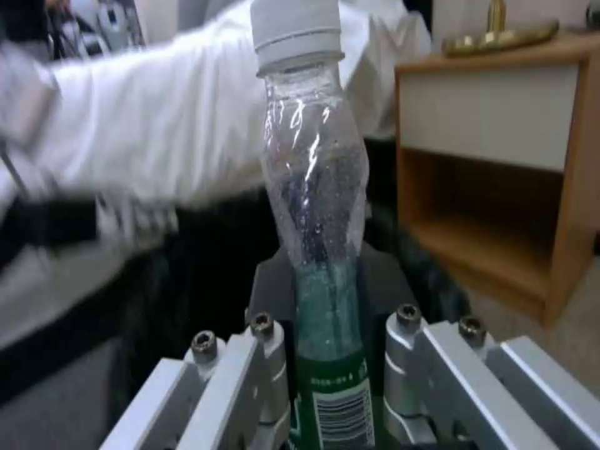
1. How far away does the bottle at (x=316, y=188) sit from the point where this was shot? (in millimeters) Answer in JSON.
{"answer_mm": 103}
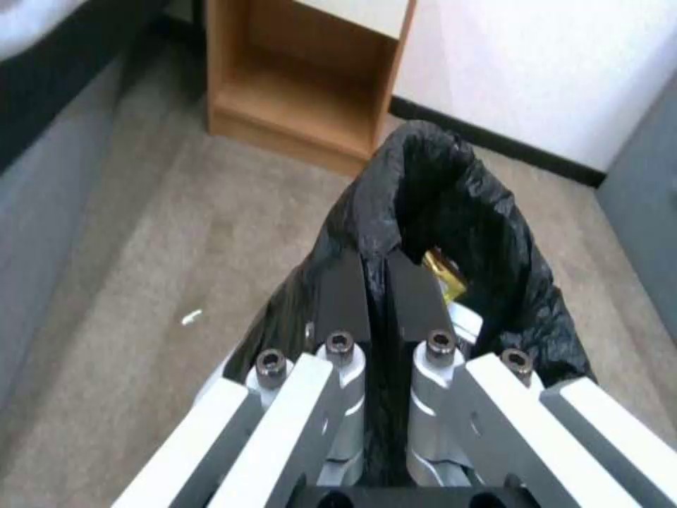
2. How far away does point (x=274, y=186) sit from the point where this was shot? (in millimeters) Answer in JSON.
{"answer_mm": 791}
